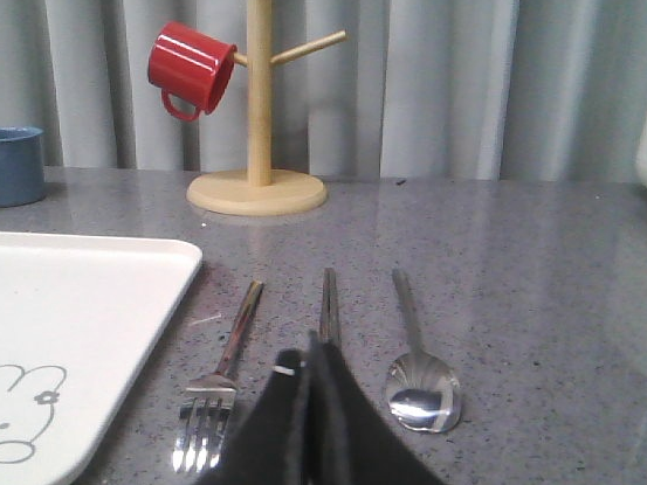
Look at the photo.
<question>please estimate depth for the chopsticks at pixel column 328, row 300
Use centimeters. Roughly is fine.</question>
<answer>39 centimeters</answer>
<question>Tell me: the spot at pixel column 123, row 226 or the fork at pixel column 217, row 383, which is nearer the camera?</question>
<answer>The fork at pixel column 217, row 383</answer>
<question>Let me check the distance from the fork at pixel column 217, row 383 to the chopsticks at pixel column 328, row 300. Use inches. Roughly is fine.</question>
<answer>5 inches</answer>
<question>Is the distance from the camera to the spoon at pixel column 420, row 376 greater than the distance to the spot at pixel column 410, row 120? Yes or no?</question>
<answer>No</answer>
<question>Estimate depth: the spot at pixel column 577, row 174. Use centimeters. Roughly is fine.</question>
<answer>71 centimeters</answer>
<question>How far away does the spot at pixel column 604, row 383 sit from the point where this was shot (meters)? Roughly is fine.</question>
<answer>0.31 meters</answer>
